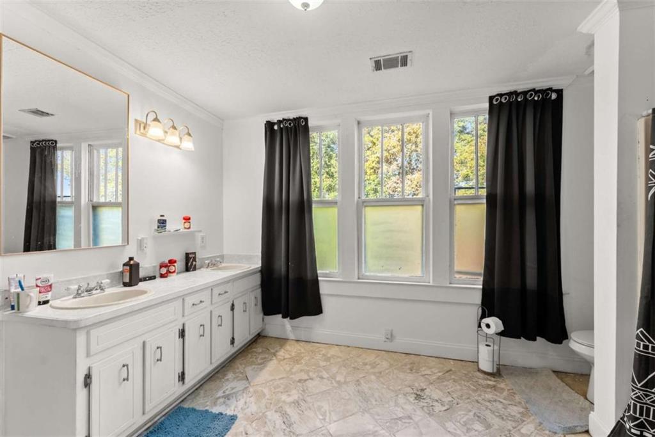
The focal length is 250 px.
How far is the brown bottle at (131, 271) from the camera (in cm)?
191.1
